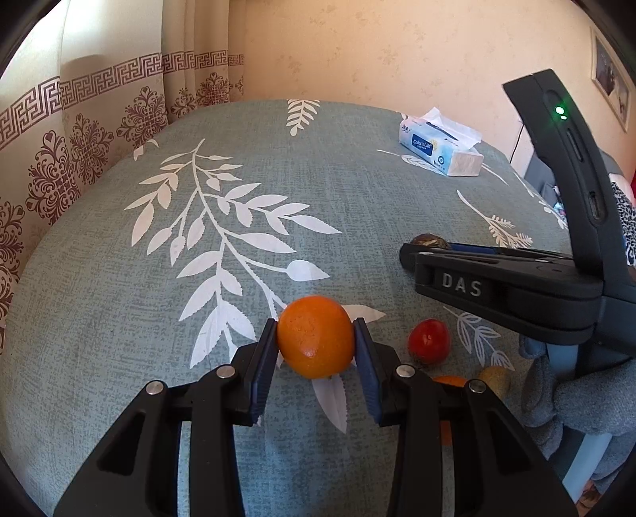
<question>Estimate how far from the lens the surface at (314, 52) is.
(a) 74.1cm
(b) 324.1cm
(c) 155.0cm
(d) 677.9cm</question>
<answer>a</answer>
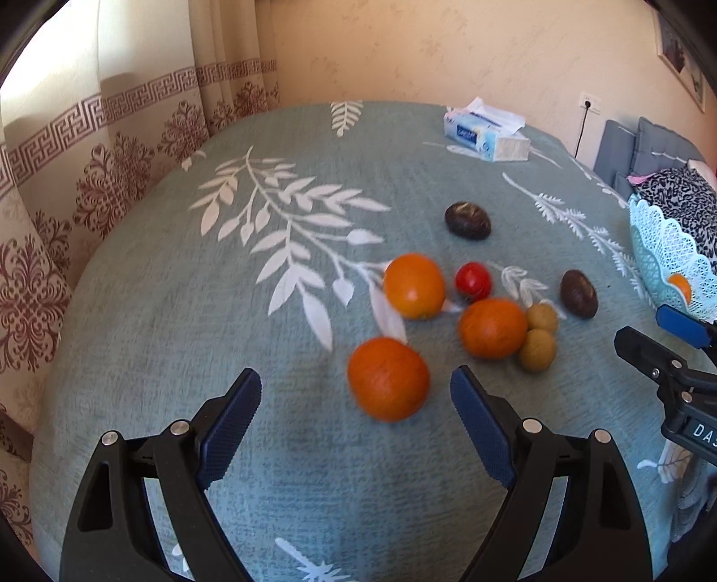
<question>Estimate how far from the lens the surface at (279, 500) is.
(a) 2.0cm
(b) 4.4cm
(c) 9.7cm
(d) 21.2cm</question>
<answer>c</answer>
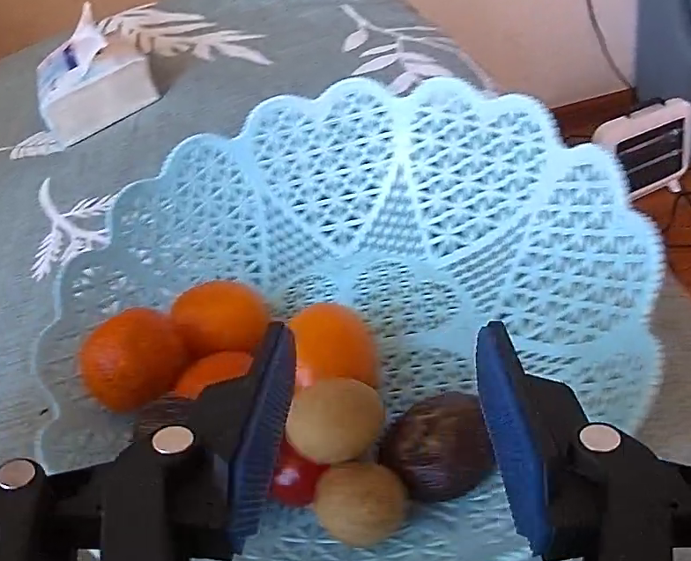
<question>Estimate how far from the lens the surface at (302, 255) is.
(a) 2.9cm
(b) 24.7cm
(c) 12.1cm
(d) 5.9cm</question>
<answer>b</answer>
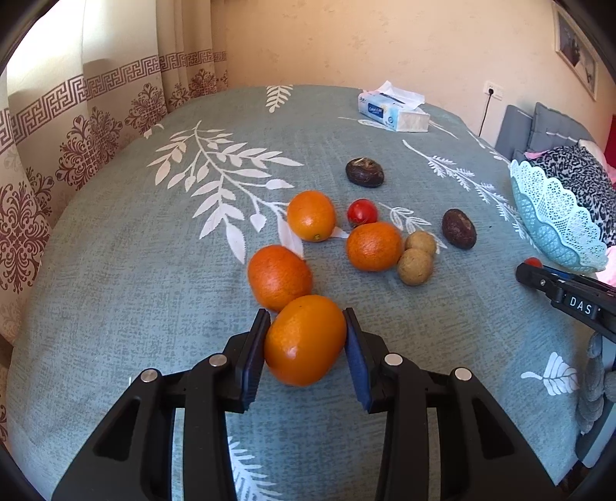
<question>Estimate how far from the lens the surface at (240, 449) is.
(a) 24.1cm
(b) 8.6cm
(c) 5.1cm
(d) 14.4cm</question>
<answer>b</answer>
